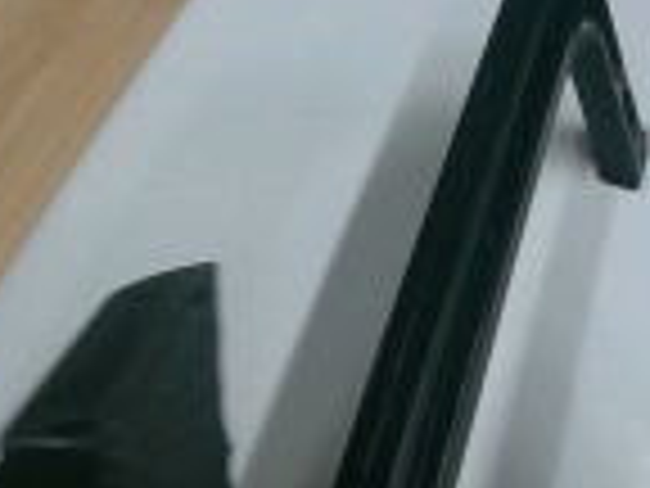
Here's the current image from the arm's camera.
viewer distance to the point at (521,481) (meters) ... 0.132
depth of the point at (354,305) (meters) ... 0.150
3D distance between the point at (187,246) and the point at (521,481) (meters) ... 0.063
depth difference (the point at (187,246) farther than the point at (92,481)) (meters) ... 0.084
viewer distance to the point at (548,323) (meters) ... 0.148
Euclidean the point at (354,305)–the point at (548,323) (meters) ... 0.030
